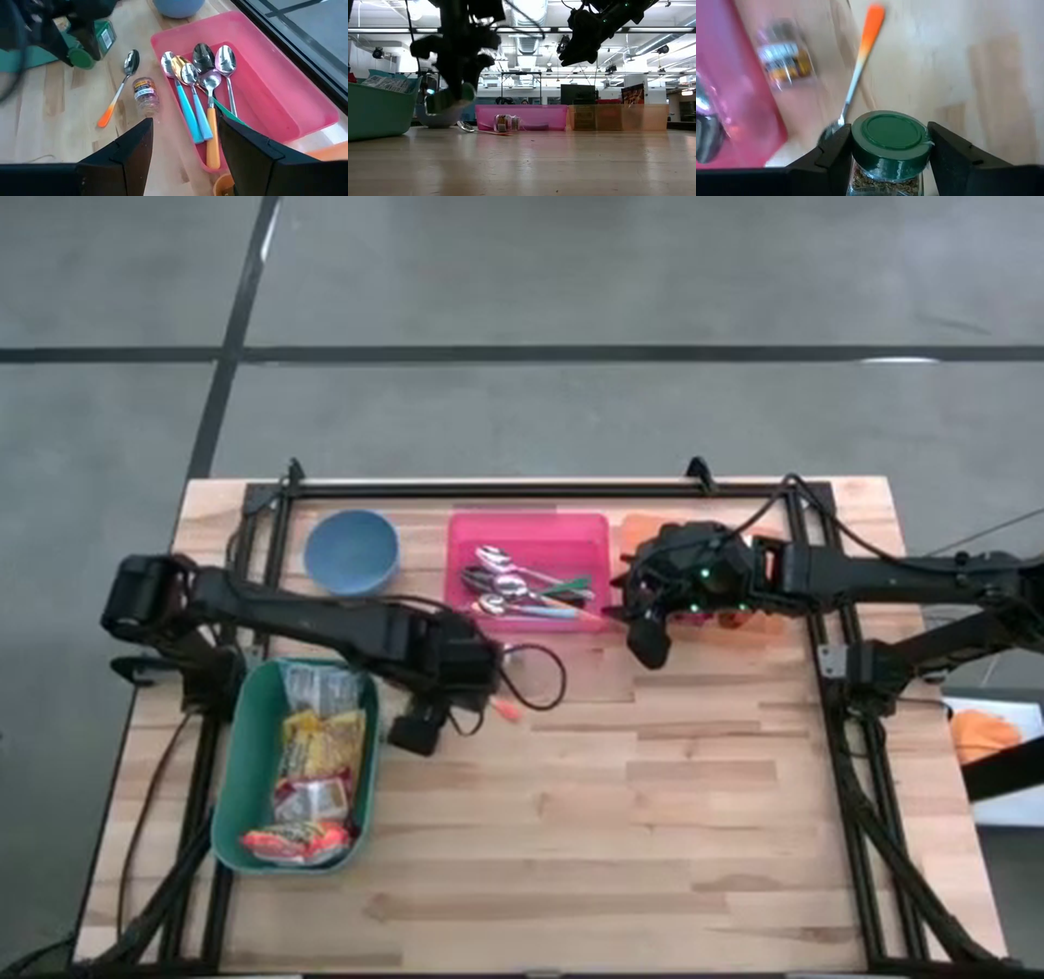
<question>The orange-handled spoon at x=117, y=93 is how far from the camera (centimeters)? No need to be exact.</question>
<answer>34 cm</answer>
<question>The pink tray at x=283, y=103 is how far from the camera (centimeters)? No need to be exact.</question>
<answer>30 cm</answer>
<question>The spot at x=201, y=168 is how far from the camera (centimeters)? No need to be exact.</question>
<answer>26 cm</answer>
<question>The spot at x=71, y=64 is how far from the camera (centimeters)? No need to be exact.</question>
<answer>29 cm</answer>
